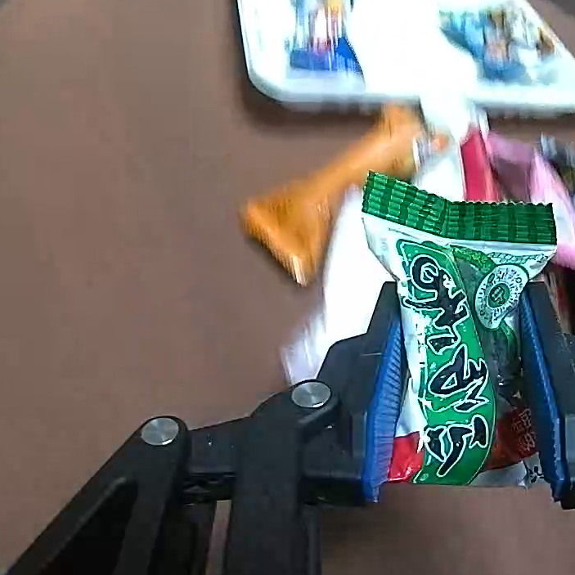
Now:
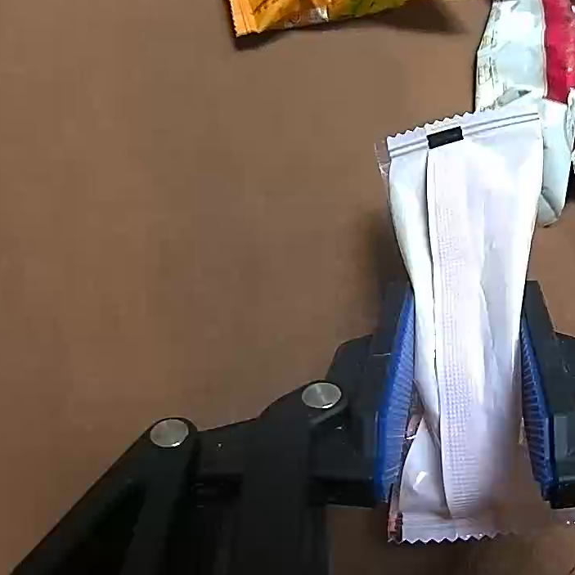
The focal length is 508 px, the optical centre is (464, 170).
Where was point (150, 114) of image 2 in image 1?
[177, 298]
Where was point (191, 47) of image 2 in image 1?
[199, 231]
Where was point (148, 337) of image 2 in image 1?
hidden
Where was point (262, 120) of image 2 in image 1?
[269, 297]
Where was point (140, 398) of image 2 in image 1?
hidden
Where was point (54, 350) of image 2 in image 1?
hidden
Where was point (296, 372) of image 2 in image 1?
hidden
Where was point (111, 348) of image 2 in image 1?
hidden
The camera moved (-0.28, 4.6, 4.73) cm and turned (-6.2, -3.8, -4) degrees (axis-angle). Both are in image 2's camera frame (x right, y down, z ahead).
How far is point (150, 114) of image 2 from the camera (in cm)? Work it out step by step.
In image 1: (177, 298)
Lens distortion: too large to triangulate
Depth ≈ 15.5 cm
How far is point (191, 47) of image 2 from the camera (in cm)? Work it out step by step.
In image 1: (199, 231)
Lens distortion: too large to triangulate
Depth ≈ 17.8 cm
